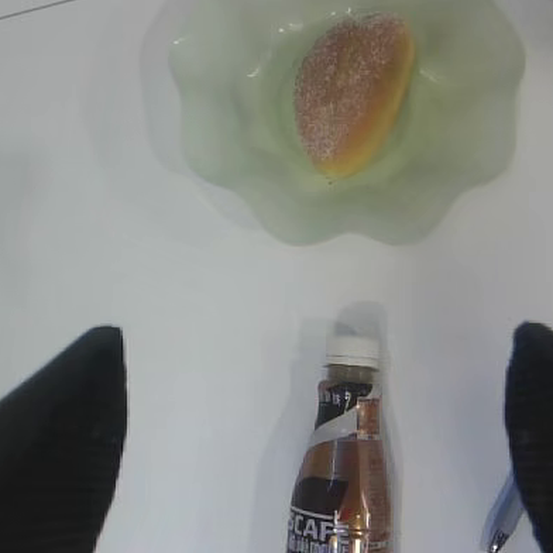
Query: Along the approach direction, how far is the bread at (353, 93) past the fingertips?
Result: Approx. 30.5 centimetres.
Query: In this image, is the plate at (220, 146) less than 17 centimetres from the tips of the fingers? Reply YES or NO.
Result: NO.
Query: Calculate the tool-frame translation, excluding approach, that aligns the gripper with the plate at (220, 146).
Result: 5.7 centimetres left / 5.8 centimetres down.
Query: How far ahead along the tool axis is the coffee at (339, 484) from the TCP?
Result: Approx. 19.4 centimetres.
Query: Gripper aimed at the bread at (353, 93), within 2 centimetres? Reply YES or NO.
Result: NO.
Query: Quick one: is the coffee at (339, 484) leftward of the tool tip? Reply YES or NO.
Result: NO.
